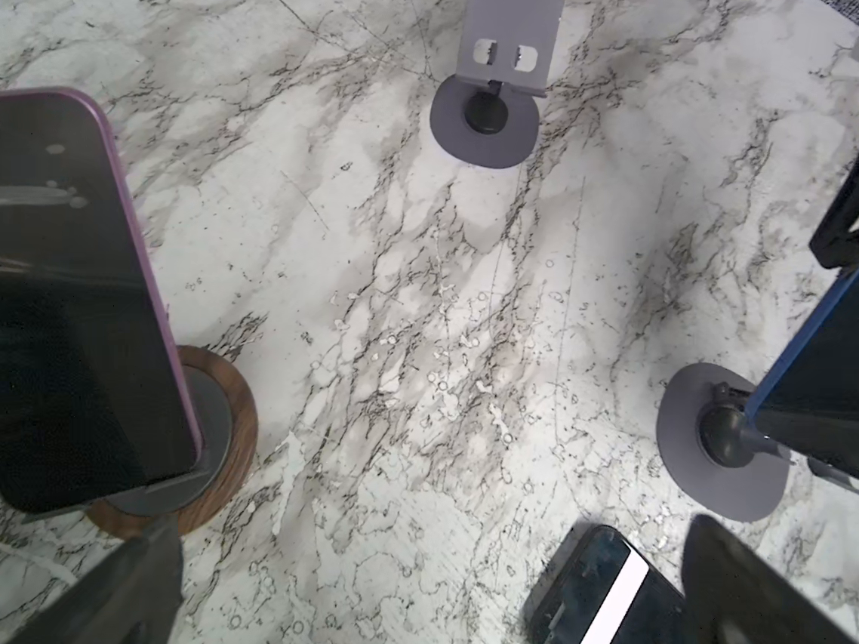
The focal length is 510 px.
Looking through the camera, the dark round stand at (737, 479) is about 0.298 metres away.
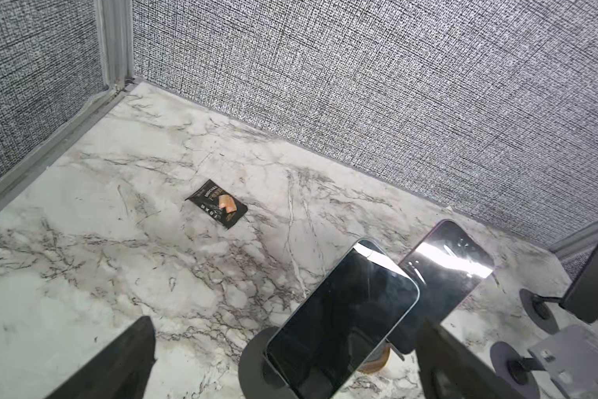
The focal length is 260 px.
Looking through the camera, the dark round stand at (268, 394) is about 0.283 metres away.
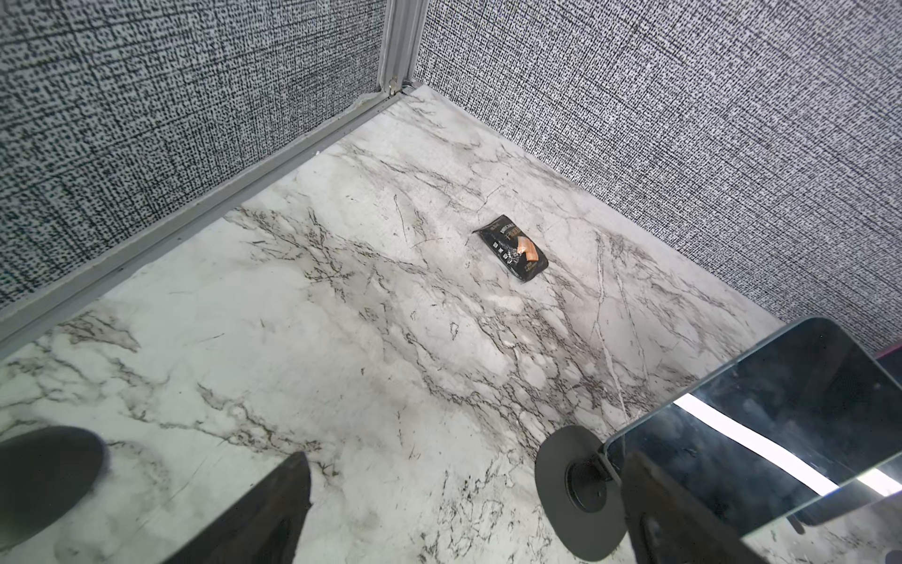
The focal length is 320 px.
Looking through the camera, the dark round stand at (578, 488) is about 0.239 metres away.
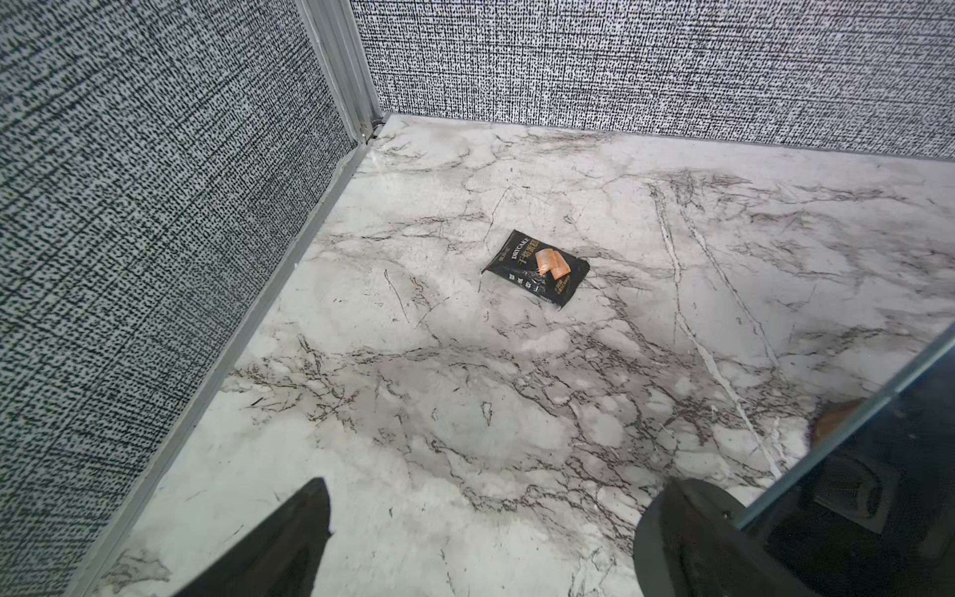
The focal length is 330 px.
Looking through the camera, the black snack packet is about 0.279 metres away.
